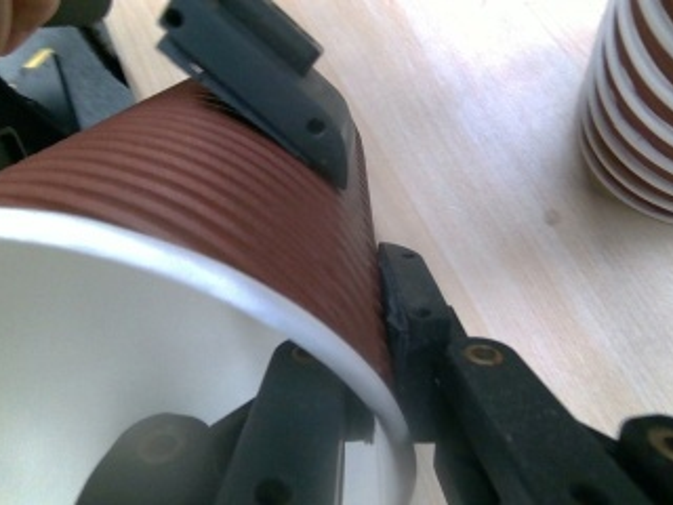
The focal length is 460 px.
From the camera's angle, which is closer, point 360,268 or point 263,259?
point 263,259

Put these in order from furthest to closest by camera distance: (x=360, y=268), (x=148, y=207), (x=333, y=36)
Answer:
(x=333, y=36), (x=360, y=268), (x=148, y=207)

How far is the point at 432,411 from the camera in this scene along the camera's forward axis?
3.15 inches

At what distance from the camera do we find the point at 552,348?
0.172 meters

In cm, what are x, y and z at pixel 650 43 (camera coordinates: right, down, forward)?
(6.8, -4.5, 10.0)

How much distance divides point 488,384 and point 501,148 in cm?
14.4

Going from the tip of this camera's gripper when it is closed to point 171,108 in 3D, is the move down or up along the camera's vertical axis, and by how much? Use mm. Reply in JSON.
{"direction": "up", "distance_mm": 36}

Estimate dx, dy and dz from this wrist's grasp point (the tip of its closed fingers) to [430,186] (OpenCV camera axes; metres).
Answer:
(0.033, -0.035, 0.084)

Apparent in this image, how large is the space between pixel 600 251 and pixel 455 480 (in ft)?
0.434

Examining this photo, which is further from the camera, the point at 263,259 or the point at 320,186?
the point at 320,186

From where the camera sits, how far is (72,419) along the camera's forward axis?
143mm

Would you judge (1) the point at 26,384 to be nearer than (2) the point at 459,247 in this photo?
Yes

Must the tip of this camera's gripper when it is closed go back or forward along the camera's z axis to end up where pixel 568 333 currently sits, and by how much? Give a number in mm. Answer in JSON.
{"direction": "forward", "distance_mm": 58}

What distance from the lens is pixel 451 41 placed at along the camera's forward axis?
20.1 cm

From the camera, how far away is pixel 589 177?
0.175m

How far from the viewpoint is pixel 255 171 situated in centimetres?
8.3

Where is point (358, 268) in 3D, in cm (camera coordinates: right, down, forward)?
(0.4, 0.3, 8.9)

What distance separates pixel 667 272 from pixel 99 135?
0.181 metres

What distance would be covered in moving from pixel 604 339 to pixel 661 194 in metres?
0.054

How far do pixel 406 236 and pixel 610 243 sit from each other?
3.00 inches

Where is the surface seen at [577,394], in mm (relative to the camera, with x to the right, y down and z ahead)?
(88, 52, 167)

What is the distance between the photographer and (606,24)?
0.129 meters

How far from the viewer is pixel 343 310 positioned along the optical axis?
2.96 inches

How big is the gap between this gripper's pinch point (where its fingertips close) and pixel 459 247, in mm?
89

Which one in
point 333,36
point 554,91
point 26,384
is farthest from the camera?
point 333,36

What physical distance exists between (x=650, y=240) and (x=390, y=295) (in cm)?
12.8

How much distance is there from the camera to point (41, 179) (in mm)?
67
